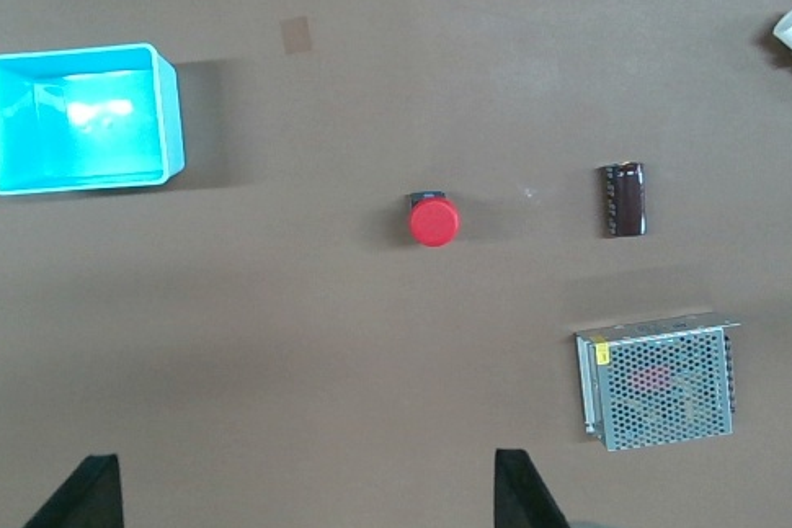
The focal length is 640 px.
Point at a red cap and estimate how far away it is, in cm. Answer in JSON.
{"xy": [435, 216], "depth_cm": 49.2}
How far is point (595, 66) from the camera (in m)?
0.542
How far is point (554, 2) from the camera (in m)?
0.535
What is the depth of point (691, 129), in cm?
54.7
